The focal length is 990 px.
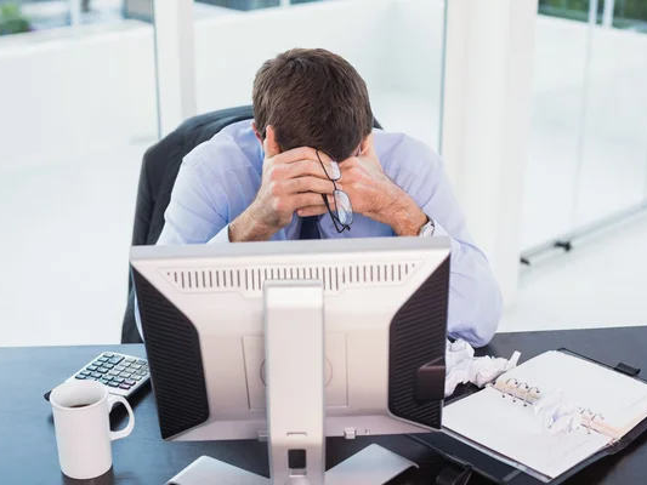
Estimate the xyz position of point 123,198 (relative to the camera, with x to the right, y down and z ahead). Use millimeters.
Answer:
(-685, -151, 3379)

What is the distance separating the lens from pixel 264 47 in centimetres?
302

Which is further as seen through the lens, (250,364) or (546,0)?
(546,0)

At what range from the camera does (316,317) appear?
1260 mm

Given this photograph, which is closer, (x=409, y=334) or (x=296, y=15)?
(x=409, y=334)

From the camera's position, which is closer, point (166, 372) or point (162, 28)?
point (166, 372)

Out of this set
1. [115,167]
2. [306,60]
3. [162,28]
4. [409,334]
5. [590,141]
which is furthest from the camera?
[590,141]

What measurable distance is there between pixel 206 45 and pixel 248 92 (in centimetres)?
18

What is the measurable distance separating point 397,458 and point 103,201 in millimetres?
2187

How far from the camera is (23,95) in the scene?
2996 mm

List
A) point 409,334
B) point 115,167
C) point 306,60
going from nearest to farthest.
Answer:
point 409,334
point 306,60
point 115,167

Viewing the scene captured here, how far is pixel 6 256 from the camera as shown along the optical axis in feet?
11.4

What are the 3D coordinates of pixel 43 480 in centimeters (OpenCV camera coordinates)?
(-40, 34, 142)

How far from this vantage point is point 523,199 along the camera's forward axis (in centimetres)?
380

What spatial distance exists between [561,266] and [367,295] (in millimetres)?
2882

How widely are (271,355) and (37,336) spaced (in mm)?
2153

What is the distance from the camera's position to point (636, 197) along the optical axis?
450 cm

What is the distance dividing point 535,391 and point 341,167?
0.49 m

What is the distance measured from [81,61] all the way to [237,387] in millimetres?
1889

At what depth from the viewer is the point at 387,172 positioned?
1.98 meters

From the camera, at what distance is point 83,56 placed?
2.97 m

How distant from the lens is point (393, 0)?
343 centimetres

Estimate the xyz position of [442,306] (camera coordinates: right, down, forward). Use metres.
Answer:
(0.16, 0.09, 1.32)
